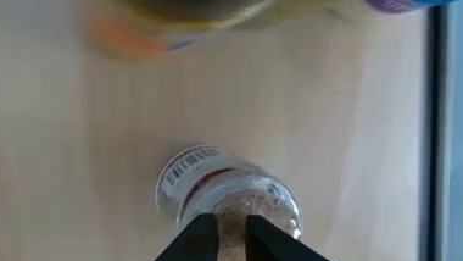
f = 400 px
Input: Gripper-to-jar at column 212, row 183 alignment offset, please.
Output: I'd say 5 mm left and 5 mm up.
